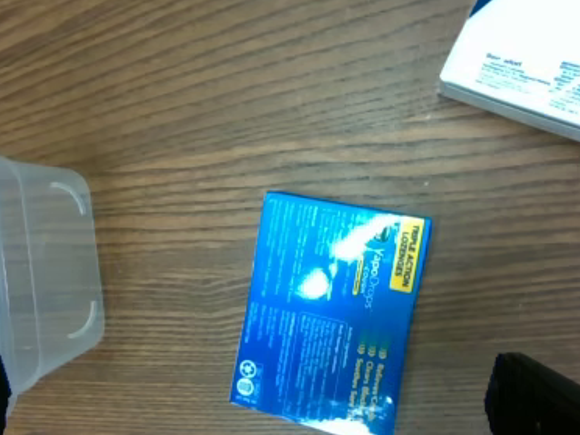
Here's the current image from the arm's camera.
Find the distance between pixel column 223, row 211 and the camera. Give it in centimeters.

29.0 cm

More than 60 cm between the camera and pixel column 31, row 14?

no

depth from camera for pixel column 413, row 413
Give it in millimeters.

271 mm

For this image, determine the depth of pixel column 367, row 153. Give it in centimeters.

27.2 cm

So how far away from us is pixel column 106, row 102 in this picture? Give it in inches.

12.0 in

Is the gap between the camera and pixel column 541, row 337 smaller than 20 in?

yes

